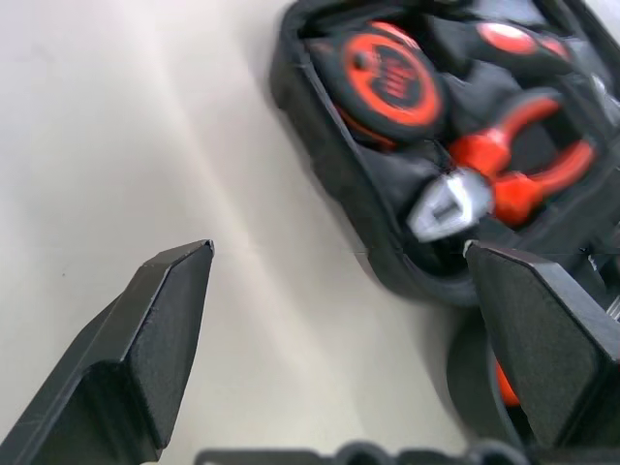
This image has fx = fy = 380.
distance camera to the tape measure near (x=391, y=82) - 16 centimetres
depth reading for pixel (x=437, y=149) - 16 centimetres
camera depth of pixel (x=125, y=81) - 14 centimetres
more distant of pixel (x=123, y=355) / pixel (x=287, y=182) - pixel (x=287, y=182)
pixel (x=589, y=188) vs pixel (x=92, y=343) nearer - pixel (x=92, y=343)
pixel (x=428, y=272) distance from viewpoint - 15 centimetres
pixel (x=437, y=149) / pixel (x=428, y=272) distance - 5 centimetres
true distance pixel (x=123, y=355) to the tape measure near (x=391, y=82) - 15 centimetres
